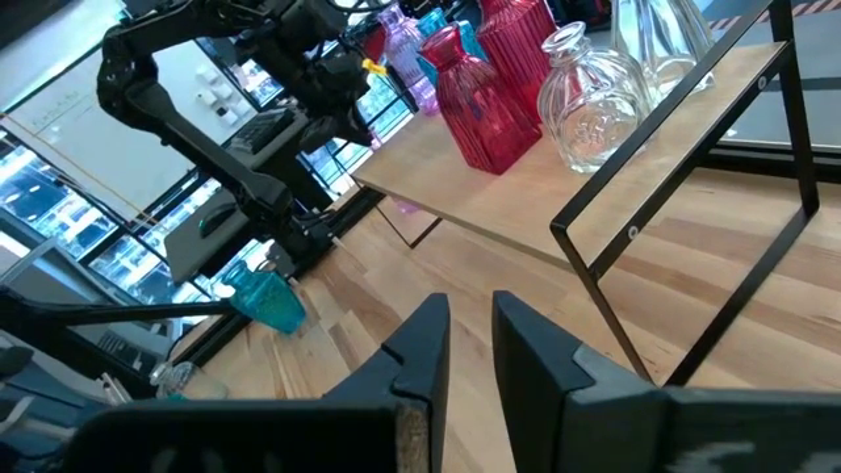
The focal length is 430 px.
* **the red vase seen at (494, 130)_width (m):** 0.05
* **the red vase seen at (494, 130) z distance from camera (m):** 0.33
